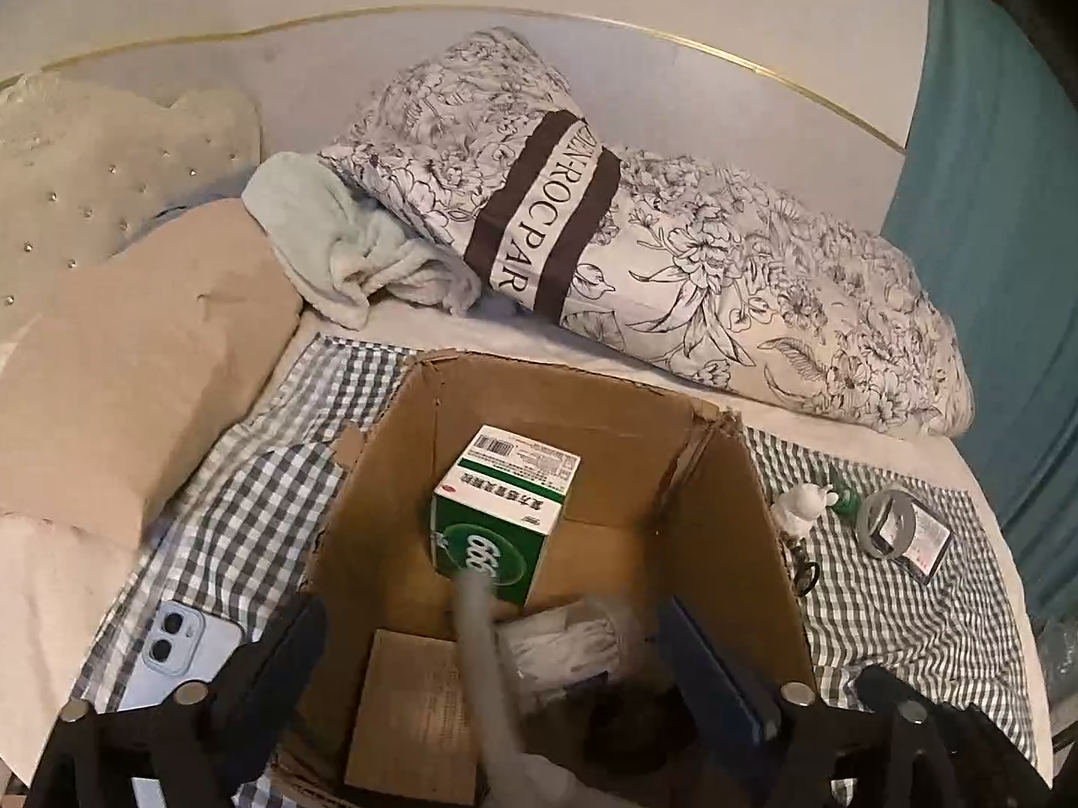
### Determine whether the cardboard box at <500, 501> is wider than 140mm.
No.

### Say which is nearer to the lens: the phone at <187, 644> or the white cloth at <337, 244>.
The phone.

